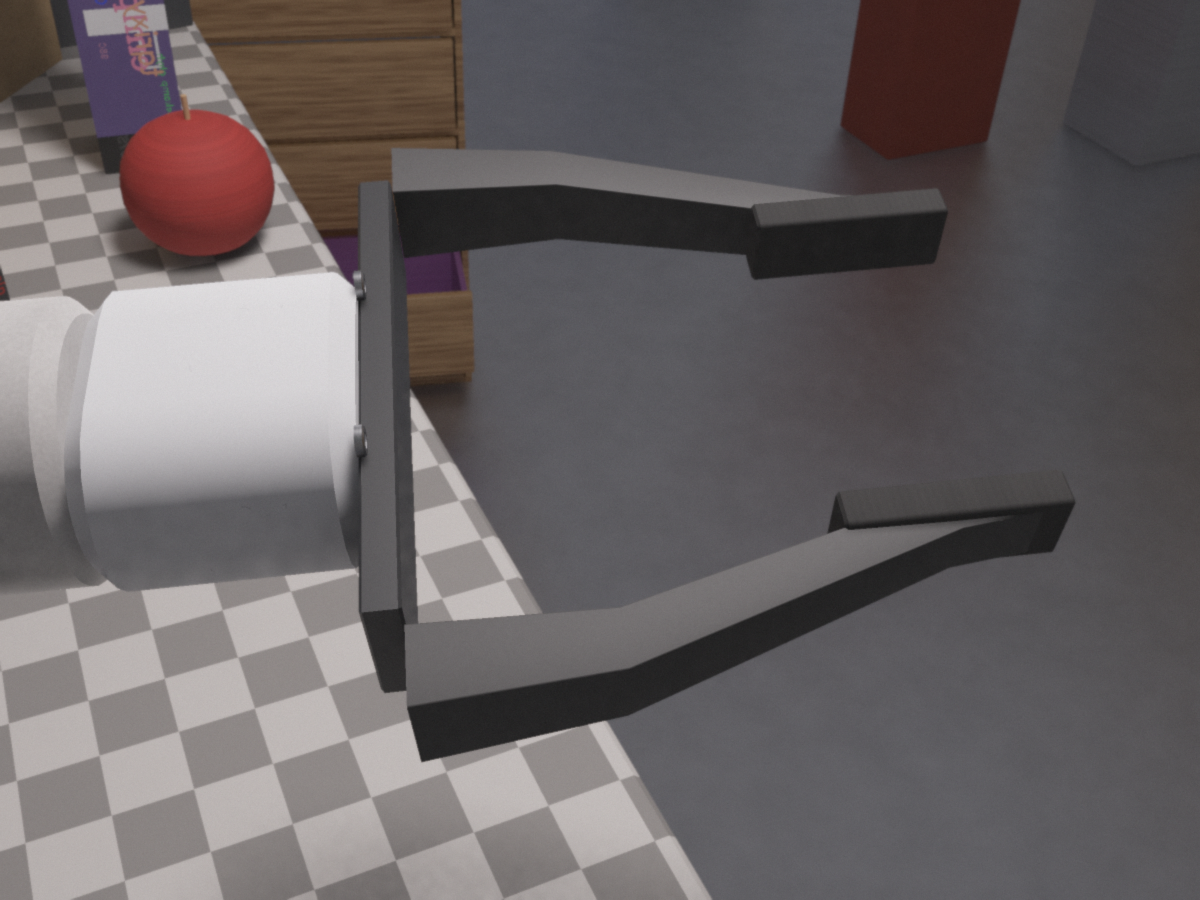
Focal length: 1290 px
### Check if the point at (113, 123) is closer to camera than the point at (996, 530).
No.

### Could you estimate how far the point at (455, 429) is from the camera (cm)?
About 194.7 centimeters.

### Give me the depth of the point at (212, 463). Report lengths in cm.
About 19.2 centimeters.

### distance camera the point at (533, 36)
Report lengths in cm.
About 322.5 centimeters.

### I need the actual distance from the point at (406, 740) to the point at (533, 36), not the on-screen one. Report lengths in cm.
About 307.3 centimeters.

### How much distance separates the camera from the point at (406, 740) (cm)?
About 36.3 centimeters.

### If I'm looking through this camera, how far away is the point at (213, 124) (cm)?
About 54.0 centimeters.

### what is distance between the point at (212, 463) and the point at (455, 429)
Report lengths in cm.
About 176.3 centimeters.

